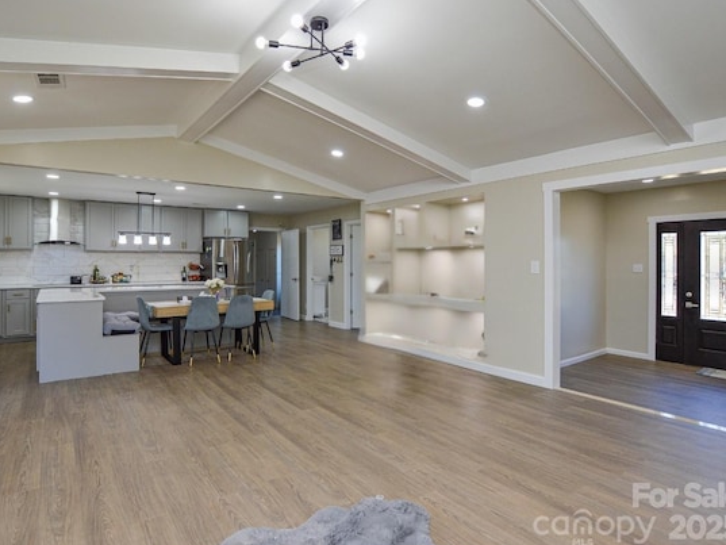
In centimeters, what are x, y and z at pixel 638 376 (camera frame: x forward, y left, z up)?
(526, -313, -119)

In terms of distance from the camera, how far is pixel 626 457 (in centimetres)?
305

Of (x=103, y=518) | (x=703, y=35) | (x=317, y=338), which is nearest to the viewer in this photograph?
(x=103, y=518)

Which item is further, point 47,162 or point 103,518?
point 47,162

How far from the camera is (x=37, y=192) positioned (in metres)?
6.56

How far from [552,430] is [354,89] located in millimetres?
3230

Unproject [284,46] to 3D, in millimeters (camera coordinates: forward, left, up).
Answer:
(2678, 481, 1375)

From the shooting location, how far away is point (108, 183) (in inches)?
227

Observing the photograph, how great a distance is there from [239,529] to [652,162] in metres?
4.20

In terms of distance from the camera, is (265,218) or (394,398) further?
(265,218)

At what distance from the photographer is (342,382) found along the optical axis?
4.78 meters

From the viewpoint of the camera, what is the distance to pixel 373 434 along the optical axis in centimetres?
336

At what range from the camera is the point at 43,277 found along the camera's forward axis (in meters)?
7.19

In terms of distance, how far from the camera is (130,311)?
21.0ft

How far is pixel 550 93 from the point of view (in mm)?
3555

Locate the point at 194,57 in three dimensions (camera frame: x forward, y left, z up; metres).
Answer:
(3.24, 1.26, 1.60)

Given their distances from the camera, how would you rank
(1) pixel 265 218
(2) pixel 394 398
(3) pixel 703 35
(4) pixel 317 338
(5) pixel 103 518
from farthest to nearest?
1. (1) pixel 265 218
2. (4) pixel 317 338
3. (2) pixel 394 398
4. (3) pixel 703 35
5. (5) pixel 103 518

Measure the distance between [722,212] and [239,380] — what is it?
19.6 feet

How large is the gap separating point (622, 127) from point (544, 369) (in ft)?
7.95

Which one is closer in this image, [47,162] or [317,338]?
[47,162]

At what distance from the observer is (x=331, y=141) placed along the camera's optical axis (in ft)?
17.0

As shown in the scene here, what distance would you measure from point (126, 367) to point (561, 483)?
4599 millimetres

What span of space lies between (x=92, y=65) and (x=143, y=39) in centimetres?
39
